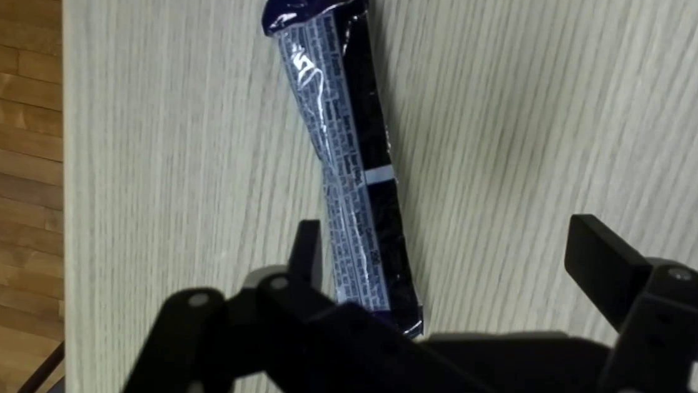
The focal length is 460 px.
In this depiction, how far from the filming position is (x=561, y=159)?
0.651ft

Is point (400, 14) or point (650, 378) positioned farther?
point (400, 14)

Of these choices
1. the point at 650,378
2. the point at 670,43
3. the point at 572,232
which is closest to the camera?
the point at 650,378

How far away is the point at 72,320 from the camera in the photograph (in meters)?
0.261

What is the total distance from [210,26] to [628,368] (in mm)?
201

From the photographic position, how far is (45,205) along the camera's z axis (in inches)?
43.96

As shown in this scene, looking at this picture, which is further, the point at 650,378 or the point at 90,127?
the point at 90,127

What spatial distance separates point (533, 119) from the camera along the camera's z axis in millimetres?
196

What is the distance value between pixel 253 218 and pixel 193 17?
9.7 centimetres

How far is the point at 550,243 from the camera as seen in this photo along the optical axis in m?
0.209

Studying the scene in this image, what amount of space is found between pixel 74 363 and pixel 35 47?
1011mm

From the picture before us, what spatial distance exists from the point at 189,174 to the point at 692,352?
20.6 cm

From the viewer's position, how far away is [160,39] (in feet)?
0.696

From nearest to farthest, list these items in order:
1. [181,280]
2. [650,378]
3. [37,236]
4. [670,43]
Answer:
1. [650,378]
2. [670,43]
3. [181,280]
4. [37,236]

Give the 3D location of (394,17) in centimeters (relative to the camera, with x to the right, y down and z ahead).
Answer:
(2.0, -7.7, 19.4)

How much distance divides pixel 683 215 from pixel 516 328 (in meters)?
0.089

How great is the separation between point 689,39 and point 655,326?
5.91 inches

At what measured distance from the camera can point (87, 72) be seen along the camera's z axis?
0.728 ft

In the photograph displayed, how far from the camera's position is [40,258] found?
3.790 ft

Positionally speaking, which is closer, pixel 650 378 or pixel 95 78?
pixel 650 378

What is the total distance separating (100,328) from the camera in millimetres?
259

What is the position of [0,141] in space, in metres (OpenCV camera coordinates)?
(-0.818, -0.129, 1.089)

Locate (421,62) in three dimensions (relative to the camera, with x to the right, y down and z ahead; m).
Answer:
(0.032, -0.058, 0.197)
